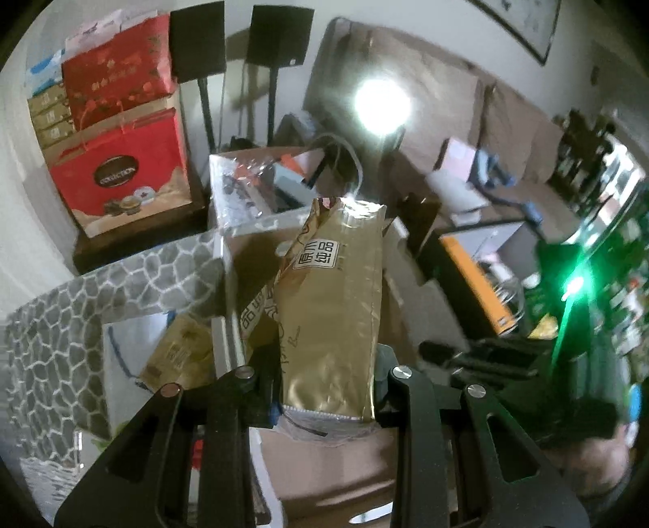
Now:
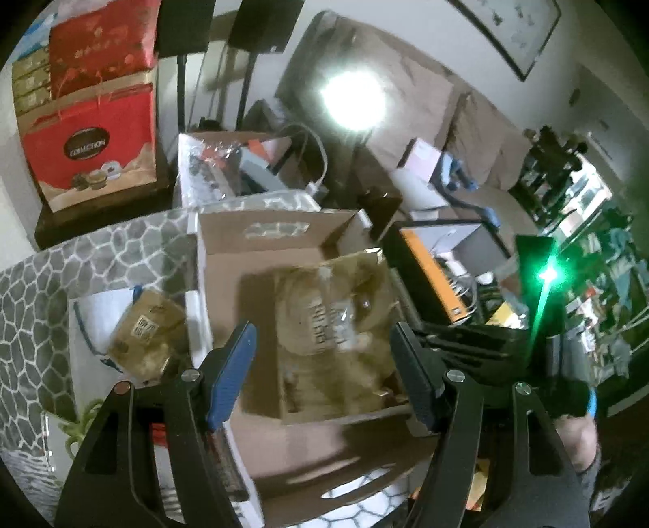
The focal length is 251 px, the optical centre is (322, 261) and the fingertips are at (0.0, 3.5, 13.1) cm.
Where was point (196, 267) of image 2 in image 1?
[224, 292]
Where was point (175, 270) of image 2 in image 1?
[208, 294]
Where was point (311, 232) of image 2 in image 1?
[345, 247]
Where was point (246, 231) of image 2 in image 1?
[280, 250]
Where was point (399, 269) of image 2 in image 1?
[440, 279]
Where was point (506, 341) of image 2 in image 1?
[538, 356]
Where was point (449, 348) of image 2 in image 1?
[475, 368]
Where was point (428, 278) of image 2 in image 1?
[470, 287]
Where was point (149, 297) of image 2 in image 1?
[182, 322]
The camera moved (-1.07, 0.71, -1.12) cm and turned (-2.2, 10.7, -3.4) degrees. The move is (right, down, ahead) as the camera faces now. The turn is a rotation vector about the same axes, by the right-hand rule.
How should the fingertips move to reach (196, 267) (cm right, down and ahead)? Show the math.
In image 1: (224, 292)
Lens distortion: too large to triangulate
Depth by eye ≈ 17.6 cm
Right of the camera ≈ -9.8 cm
Down from the camera ≈ 0.5 cm
From the fingertips = (right, down, depth) - fingertips = (-9.8, 0.5, 17.6) - (0.0, 3.5, 13.1) = (-9.8, -3.0, 4.5) cm
Between the fingers? no
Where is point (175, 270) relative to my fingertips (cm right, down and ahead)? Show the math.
In image 1: (208, 294)
Lens distortion: too large to triangulate
Depth by eye ≈ 22.5 cm
Right of the camera ≈ -15.1 cm
Down from the camera ≈ 0.9 cm
From the fingertips = (right, down, depth) - fingertips = (-15.1, 0.9, 22.5) - (0.0, 3.5, 13.1) = (-15.1, -2.6, 9.4) cm
Between the fingers? no
